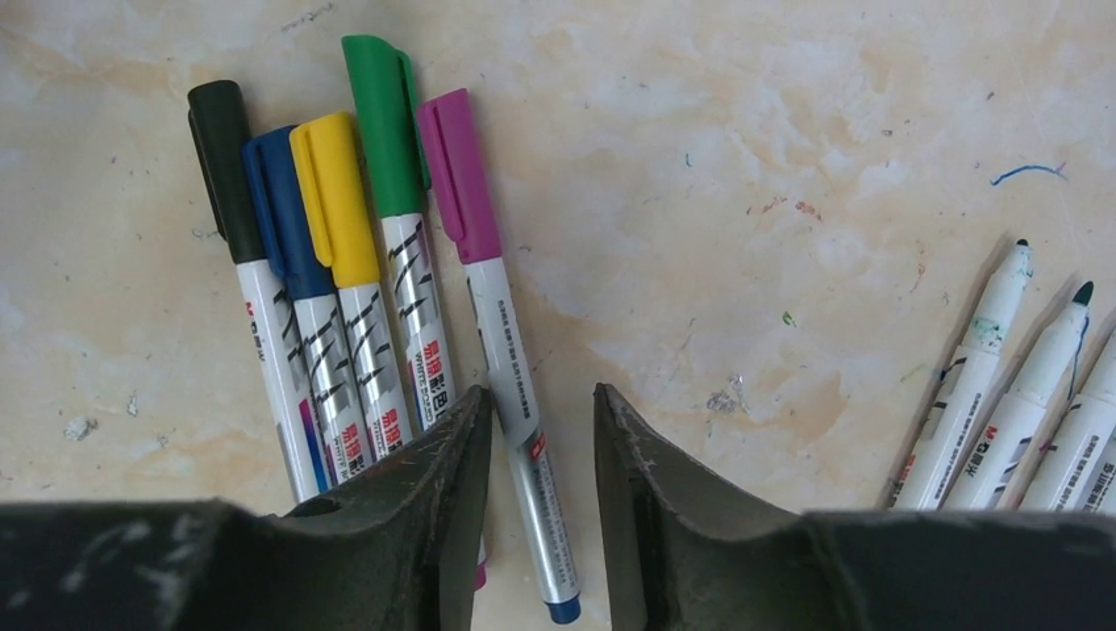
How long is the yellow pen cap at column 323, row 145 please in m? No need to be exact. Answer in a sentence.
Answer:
The estimated length of the yellow pen cap at column 323, row 145 is 0.04 m.
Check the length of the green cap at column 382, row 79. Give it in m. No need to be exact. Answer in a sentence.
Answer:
Physically, the green cap at column 382, row 79 is about 0.04 m in length.
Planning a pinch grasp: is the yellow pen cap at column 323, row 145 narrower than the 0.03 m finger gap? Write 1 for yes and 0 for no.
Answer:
1
